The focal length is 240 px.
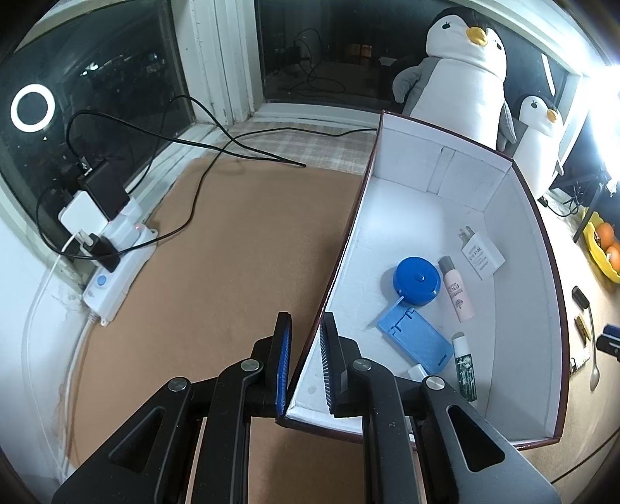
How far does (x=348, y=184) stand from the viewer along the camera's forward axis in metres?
0.305

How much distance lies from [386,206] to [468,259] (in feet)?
0.396

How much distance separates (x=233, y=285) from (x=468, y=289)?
24.9 cm

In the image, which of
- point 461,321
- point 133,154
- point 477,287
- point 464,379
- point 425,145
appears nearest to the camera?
point 464,379

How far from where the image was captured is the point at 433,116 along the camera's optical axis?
258mm

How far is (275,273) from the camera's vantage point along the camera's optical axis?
23.3 centimetres

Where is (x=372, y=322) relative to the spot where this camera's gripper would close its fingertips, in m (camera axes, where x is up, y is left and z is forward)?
(-0.023, -0.059, 0.070)

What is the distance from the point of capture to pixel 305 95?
0.415 metres

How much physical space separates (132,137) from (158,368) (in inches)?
13.23

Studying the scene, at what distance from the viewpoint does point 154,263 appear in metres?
0.241

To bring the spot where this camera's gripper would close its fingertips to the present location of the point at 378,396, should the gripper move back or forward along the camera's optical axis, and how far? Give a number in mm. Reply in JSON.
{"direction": "back", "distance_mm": 69}

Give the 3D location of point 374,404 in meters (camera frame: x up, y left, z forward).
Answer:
(-0.043, -0.020, 0.058)

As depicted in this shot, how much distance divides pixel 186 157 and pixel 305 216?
0.842 ft

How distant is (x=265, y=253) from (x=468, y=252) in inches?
9.03

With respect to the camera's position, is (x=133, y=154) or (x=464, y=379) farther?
(x=133, y=154)

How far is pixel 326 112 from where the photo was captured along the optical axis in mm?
411

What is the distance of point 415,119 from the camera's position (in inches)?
8.84

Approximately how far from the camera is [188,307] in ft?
0.696

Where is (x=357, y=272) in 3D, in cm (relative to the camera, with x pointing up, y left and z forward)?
(-1.4, -5.0, 22.9)

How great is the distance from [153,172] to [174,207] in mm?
95

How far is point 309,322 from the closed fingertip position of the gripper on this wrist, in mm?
78

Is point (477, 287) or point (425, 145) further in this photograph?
point (425, 145)

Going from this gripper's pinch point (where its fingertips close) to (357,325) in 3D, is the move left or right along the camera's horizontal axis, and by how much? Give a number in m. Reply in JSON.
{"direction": "right", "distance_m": 0.045}

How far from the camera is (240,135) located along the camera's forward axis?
0.391 metres

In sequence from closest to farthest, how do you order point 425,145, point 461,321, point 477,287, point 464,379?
point 464,379 → point 461,321 → point 477,287 → point 425,145

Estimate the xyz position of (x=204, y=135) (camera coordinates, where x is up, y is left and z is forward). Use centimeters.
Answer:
(23.9, 19.9, 39.1)

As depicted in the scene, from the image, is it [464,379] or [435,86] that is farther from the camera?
[435,86]
